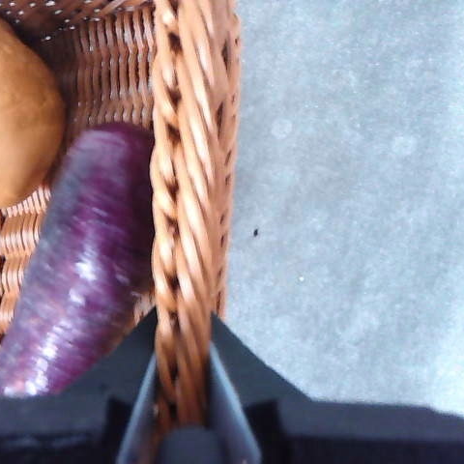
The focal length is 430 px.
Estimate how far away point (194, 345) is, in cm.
9.9
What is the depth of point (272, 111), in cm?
24.5
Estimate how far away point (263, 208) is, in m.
0.241
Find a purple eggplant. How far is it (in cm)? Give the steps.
Location: (89, 266)
Edge pixels: (35, 251), (137, 288)
Size in pixels = √((137 − 35)² + (288 − 251)²) = 109 px
Physical size ≈ 3.7 cm
Distance from the camera = focal length × physical size ÷ size in pixels = 430 × 3.7 ÷ 109 = 14.6 cm
